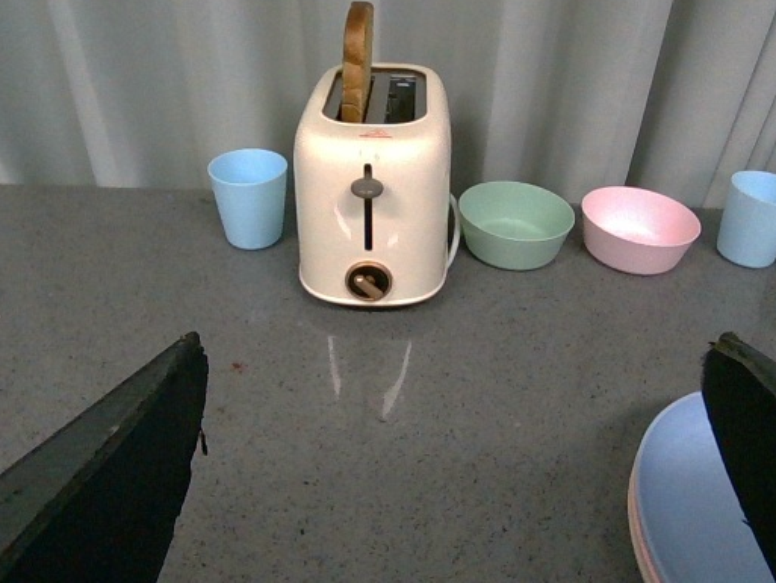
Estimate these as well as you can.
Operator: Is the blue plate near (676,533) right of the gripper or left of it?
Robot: Right
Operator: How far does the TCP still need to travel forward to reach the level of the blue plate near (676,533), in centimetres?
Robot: 14.1 centimetres
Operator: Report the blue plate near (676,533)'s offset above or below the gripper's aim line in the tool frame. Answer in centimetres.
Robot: Down: 26.8 centimetres
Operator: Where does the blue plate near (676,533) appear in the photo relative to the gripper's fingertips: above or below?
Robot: Below
